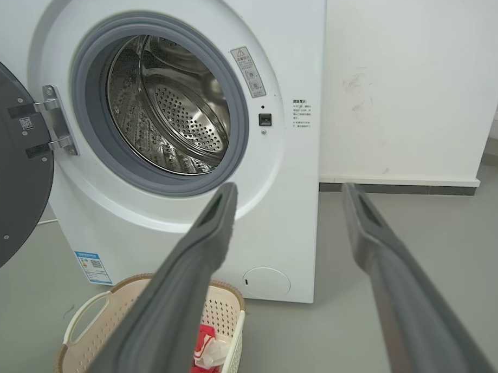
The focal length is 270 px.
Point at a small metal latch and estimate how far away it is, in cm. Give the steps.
Location: (49, 108)
Opposite edges: (42, 88), (62, 147)
Apparent span = √((62 - 42)² + (147 - 88)²) = 62 px
Physical span ≈ 11.5 cm
Depth = focal length · physical span / apparent span = 270 · 11.5 / 62 = 50.1 cm
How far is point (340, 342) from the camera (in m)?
0.59
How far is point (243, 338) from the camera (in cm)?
60.5
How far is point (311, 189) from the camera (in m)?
0.50
